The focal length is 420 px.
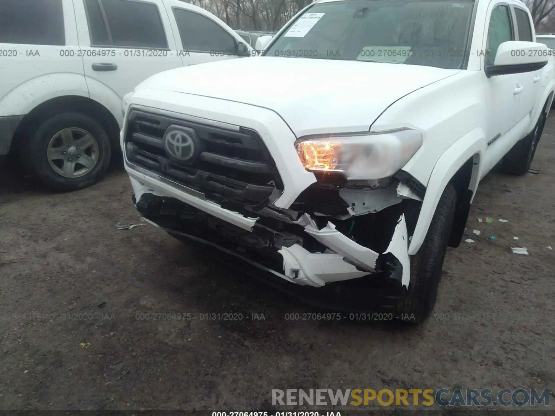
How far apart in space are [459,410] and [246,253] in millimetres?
1221

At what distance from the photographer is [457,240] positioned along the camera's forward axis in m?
2.86

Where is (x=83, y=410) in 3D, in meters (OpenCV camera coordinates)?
(-0.85, 0.88, 1.83)

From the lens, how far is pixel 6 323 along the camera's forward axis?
7.68 ft

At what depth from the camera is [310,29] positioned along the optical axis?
10.8 ft

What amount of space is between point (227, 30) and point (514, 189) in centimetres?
384

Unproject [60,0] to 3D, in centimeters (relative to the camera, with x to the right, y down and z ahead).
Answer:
(-201, -193, 390)

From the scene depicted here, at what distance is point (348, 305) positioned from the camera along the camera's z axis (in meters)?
2.17

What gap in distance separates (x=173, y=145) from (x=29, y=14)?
2741 mm

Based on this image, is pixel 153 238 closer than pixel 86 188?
Yes

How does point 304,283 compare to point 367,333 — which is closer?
point 304,283

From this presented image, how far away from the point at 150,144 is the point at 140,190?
397 mm

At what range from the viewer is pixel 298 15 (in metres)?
3.68

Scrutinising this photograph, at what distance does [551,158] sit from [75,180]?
626 cm

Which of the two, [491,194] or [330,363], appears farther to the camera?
[491,194]

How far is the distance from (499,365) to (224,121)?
1.82 m

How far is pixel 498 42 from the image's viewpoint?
10.2 feet

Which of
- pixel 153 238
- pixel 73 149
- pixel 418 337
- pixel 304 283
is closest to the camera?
pixel 304 283

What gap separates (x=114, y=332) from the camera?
2.29 m

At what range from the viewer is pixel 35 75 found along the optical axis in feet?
12.2

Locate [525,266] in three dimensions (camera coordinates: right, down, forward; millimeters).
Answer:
(1815, 427, 3053)

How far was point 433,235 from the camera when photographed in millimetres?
2129

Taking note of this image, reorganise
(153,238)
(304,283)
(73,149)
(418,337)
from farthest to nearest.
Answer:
(73,149), (153,238), (418,337), (304,283)
